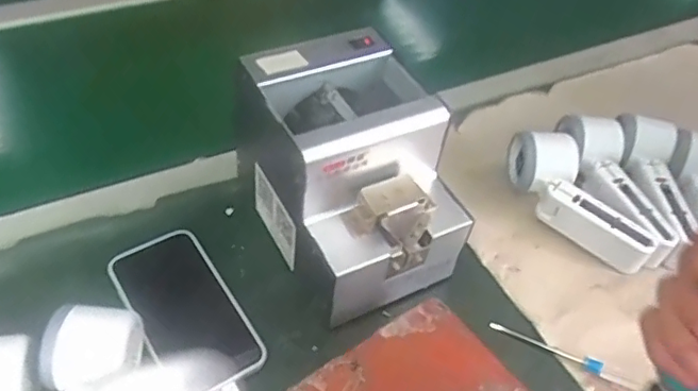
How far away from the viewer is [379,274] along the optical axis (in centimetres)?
46.2

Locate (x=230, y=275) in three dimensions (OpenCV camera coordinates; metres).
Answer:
(-0.099, 0.067, 0.511)

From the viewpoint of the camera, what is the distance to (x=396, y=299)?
1.632 feet

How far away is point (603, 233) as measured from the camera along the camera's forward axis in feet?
1.783

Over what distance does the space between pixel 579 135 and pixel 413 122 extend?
25.4 centimetres

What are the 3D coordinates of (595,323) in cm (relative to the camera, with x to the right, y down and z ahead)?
(20.5, 10.7, 51.1)

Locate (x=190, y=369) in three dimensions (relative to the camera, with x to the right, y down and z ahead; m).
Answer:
(-0.117, 0.129, 0.454)

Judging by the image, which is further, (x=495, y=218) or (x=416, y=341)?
(x=495, y=218)

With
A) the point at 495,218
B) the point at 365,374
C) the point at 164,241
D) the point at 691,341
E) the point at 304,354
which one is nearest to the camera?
the point at 691,341

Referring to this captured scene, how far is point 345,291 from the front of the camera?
17.66 inches

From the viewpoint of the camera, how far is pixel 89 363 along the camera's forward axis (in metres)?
0.416

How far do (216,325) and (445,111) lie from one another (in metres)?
0.243

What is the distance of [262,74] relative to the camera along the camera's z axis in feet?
1.522

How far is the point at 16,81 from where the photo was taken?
0.893 meters

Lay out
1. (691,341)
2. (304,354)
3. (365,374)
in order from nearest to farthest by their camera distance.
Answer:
(691,341)
(365,374)
(304,354)

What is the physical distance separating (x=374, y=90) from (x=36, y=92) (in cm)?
61.9

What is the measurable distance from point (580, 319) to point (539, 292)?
3.8 cm

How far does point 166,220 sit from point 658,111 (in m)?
0.675

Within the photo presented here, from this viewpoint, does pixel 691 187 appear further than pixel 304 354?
Yes

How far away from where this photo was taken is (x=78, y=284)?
1.609ft

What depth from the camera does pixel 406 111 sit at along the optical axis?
464 mm

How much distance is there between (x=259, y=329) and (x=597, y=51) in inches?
21.27

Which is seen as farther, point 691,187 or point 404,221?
point 691,187
